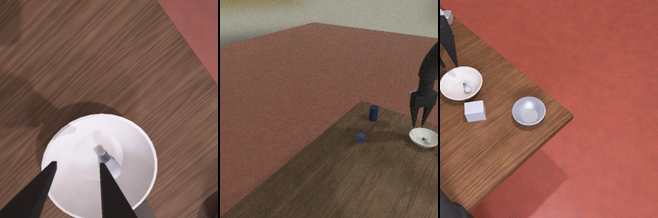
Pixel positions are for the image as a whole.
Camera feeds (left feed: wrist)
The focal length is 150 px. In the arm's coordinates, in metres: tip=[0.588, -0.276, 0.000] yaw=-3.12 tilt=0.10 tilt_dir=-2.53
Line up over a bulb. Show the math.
Bulb: at (110, 163)
Spot straight below the gripper: (79, 136)
Error right in the image ≈ 0.037 m
Error up in the image ≈ -0.028 m
Image right, in the arm's axes = (cos(yaw), sin(yaw)) = (cos(-3.12), sin(-3.12)) = (-1.000, -0.022)
Image up, in the arm's axes = (-sin(yaw), cos(yaw)) = (0.022, -1.000)
Move = error right × image right + error up × image up = 0.037 × (-1.000, -0.022) + (-0.028) × (0.022, -1.000) = (-0.038, 0.027) m
New position = tip + move = (0.588, -0.276) + (-0.038, 0.027) = (0.550, -0.249) m
Distance to move = √((-0.038)² + 0.027²) = 0.047 m
Lined up already (within 0.02 m)? 0.047 ≥ 0.02, so no
